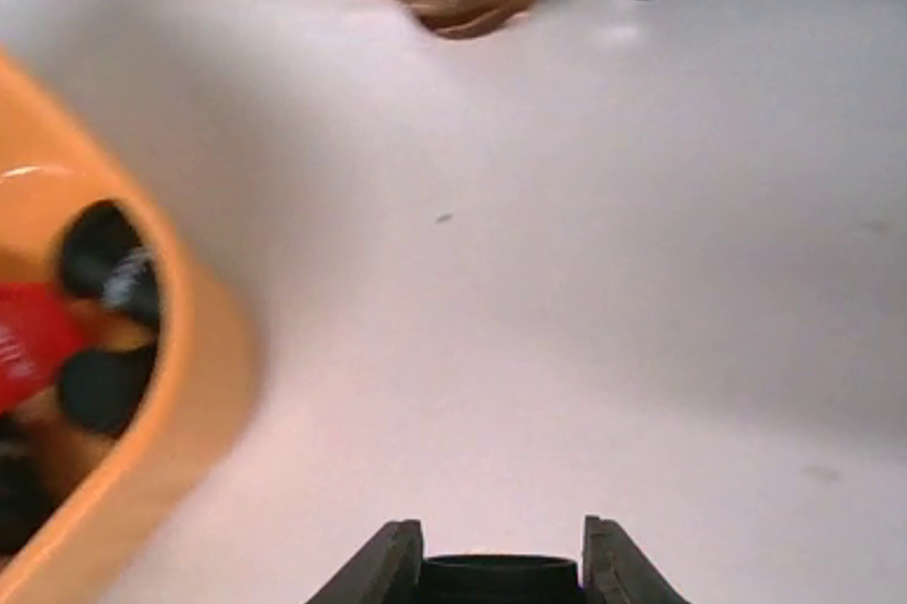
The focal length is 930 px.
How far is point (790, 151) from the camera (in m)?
0.267
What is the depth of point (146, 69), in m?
0.317
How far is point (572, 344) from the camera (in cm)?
27.3
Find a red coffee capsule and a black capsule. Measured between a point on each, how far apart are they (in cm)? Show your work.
Red coffee capsule: pixel (12, 349), depth: about 27.0 cm
Black capsule: pixel (102, 384), depth: about 25.4 cm
Difference across the image: about 3.5 cm
Depth difference = 27.0 - 25.4 = 1.6 cm
Straight-line distance = sqrt(difference across the image^2 + depth difference^2) = sqrt(3.5^2 + 1.6^2) = 3.8 cm
